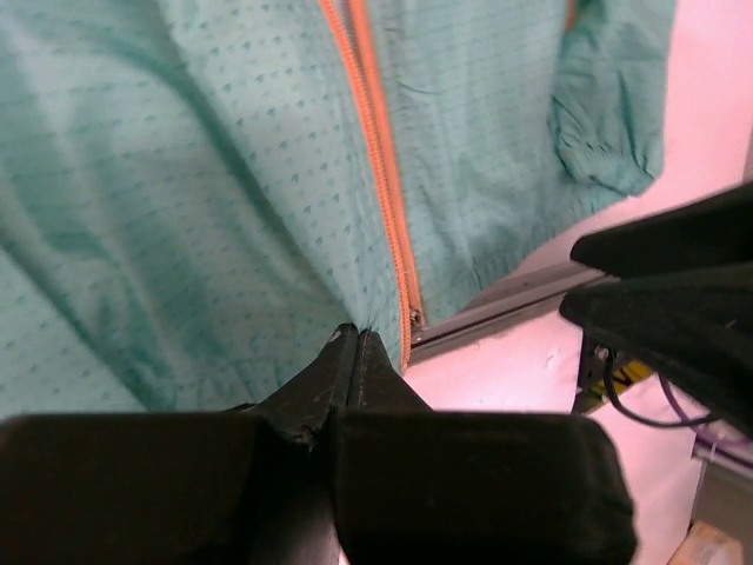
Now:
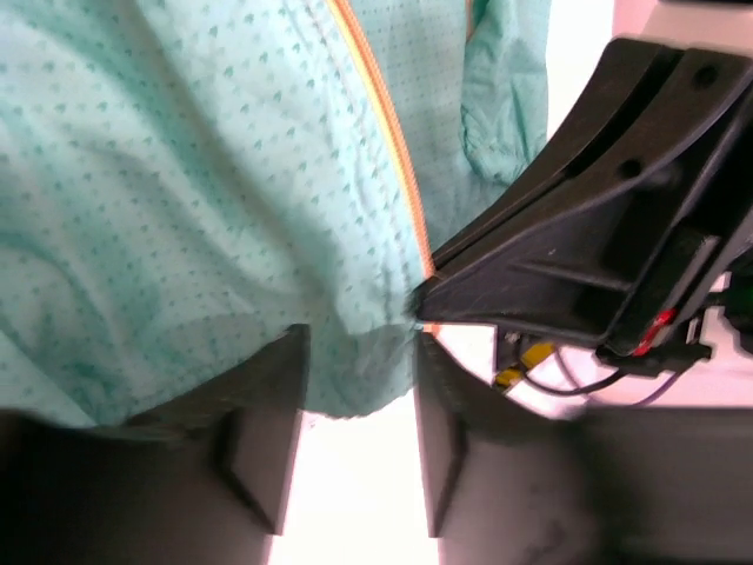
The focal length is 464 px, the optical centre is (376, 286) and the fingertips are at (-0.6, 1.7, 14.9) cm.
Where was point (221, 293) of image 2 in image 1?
[260, 293]
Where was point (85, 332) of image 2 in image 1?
[136, 323]
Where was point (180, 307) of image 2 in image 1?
[223, 304]
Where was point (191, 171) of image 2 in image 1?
[227, 172]
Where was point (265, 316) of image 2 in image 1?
[299, 318]
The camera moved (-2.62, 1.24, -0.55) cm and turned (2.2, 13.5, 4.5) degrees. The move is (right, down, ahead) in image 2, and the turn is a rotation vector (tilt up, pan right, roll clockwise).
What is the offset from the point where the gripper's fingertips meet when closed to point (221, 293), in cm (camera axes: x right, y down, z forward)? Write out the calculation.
Match in image 1: (260, 293)
Lens distortion: small
Without the rotation = (260, 293) rotated by (-2.2, -13.5, -4.5) degrees = (136, 327)
Parallax in x = 136 - 221 = -85 px
Pixels from centre = 136 - 376 = -240 px
Depth = (focal length * move right - pixels from centre * move ahead) / parallax = (464 * (-2.62) - (-240) * (-0.55)) / (-85) = (-1215.68 - 132) / (-85) = -1347.68 / (-85) = 15.9 cm
Right of the camera = (x - centre x) * depth / focal length = (221 - 376) * 15.9 / 464 = -5.3 cm
Down from the camera = (y - centre y) * depth / focal length = (293 - 286) * 15.9 / 464 = 0.2 cm
Offset = (right, down, depth) - fingertips = (-5.3, 0.2, 15.9) - (-0.6, 1.7, 14.9) = (-4.7, -1.5, 1.0) cm
Between the fingers? no
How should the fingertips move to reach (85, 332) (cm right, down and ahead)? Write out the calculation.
Match in image 1: (136, 323)
Lens distortion: small
Without the rotation = (136, 323) rotated by (-2.2, -13.5, -4.5) degrees = (-22, 376)
Parallax in x = -22 - 85 = -107 px
Pixels from centre = -22 - 376 = -398 px
Depth = (focal length * move right - pixels from centre * move ahead) / parallax = (464 * (-2.62) - (-398) * (-0.55)) / (-107) = (-1215.68 - 218.9) / (-107) = -1434.58 / (-107) = 13.4 cm
Right of the camera = (x - centre x) * depth / focal length = (85 - 376) * 13.4 / 464 = -8.4 cm
Down from the camera = (y - centre y) * depth / focal length = (332 - 286) * 13.4 / 464 = 1.3 cm
Offset = (right, down, depth) - fingertips = (-8.4, 1.3, 13.4) - (-0.6, 1.7, 14.9) = (-7.8, -0.4, -1.5) cm
Between the fingers? no
